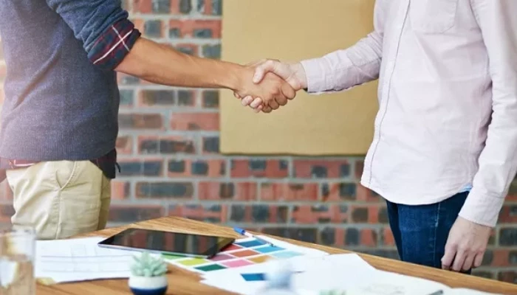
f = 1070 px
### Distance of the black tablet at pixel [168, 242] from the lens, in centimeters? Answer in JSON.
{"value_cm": 232.9}

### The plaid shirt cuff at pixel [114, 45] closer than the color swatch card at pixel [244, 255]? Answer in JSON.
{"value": false}

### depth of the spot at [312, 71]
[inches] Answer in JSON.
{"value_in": 119.8}

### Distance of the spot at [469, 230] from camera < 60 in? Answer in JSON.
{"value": false}

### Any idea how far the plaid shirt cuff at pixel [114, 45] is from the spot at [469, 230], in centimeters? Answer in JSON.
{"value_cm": 98.4}

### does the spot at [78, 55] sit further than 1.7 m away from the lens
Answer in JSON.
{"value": true}

